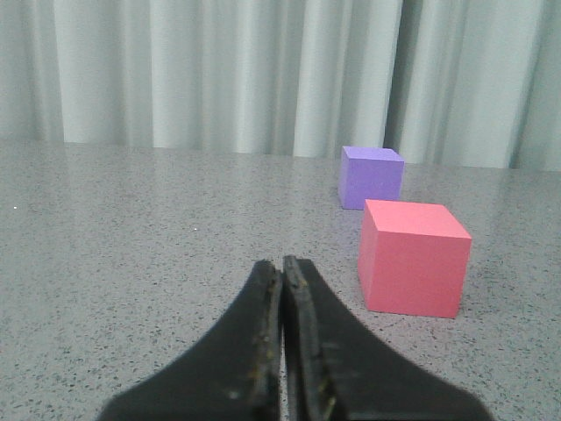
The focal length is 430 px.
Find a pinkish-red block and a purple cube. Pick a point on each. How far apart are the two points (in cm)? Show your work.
Pinkish-red block: at (414, 252), depth ≈ 28.2 cm
Purple cube: at (371, 170), depth ≈ 47.2 cm
Offset in the image plane ≈ 6.4 cm
Depth offset = 47.2 − 28.2 = 19.0 cm
Distance = √(offset in the image plane² + depth offset²) = √(6.4² + 19.0²) = 20.0 cm
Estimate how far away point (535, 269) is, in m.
0.374
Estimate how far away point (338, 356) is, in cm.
7.1
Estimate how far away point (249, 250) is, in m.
0.376
